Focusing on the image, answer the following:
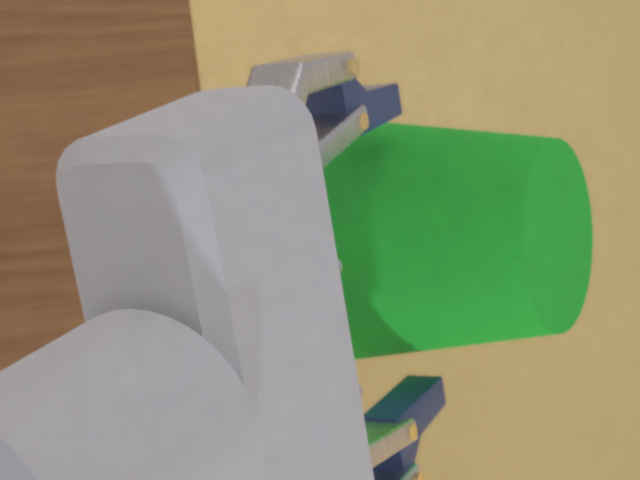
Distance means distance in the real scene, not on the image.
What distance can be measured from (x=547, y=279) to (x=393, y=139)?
6.1cm

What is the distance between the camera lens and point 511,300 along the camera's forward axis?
41.1 cm

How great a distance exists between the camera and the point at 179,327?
0.318 meters

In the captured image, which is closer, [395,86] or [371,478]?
[371,478]

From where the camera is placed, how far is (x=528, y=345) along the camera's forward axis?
1271 mm

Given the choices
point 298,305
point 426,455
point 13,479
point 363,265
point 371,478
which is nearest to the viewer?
point 13,479

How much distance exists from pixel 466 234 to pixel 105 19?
0.200 meters

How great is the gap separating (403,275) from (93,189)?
12.1 cm

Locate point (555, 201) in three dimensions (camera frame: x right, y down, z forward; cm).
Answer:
(6.7, -1.1, 42.6)

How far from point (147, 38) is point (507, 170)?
0.617 ft

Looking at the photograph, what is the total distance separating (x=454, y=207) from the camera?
412 mm

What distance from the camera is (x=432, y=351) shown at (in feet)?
4.128

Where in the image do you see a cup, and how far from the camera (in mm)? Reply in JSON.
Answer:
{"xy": [458, 237], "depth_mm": 410}

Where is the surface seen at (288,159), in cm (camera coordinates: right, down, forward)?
(-0.7, -1.9, 34.5)

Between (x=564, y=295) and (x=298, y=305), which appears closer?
(x=298, y=305)

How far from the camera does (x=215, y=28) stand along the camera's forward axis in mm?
1291

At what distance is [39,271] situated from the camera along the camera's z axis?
52.6 centimetres

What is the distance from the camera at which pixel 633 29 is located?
4.415ft
